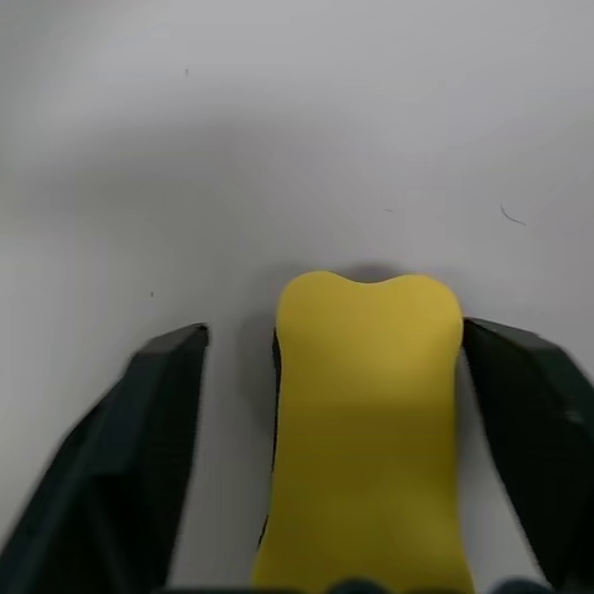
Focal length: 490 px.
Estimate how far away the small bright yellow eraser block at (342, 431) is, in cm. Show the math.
Actual span ~ 3.2 cm
Edge pixels: (277, 431), (454, 432)
Span in pixels = sqrt((454 - 277)**2 + (432 - 431)**2) = 177 px
Depth = focal length * actual span / span in pixels = 490 * 3.2 / 177 = 8.9 cm
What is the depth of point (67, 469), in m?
0.064
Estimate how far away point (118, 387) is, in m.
0.073
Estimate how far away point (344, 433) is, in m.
0.087
